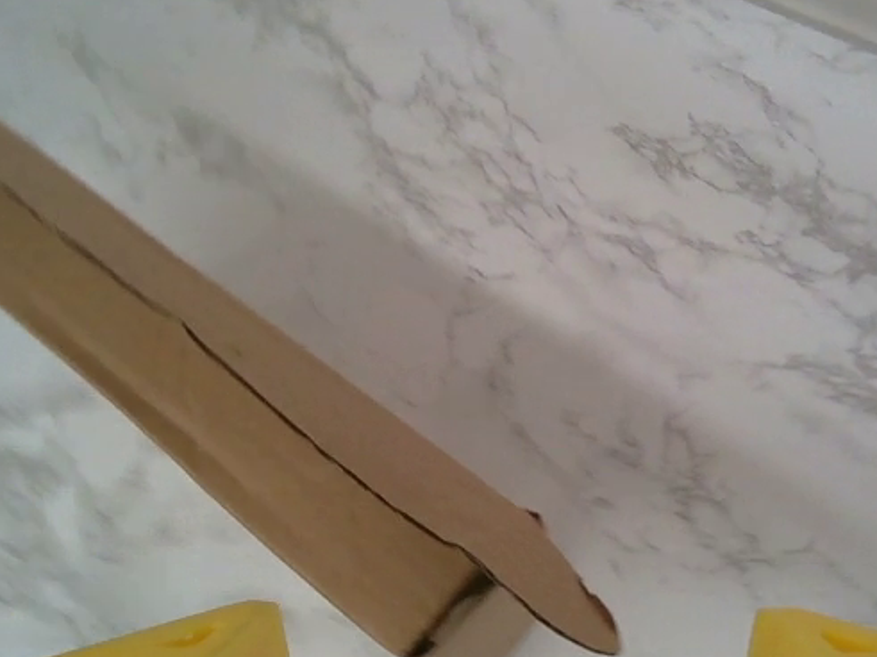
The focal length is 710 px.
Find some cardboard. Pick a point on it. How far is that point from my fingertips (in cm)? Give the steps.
Where the fingertips would meet: at (518, 639), depth ≈ 9.3 cm
Cardboard: at (420, 554), depth ≈ 18.7 cm
Ahead = object depth − fingertip depth = 18.7 − 9.3 = 9.4 cm
Right of the fingertips ≈ -2.5 cm
Down from the fingertips ≈ 1.4 cm
Total distance = √(ahead² + right² + down²) = √(9.4² + (-2.5)² + 1.4²) = 9.8 cm
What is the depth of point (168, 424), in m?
0.211
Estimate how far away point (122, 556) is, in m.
0.357
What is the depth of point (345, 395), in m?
0.203
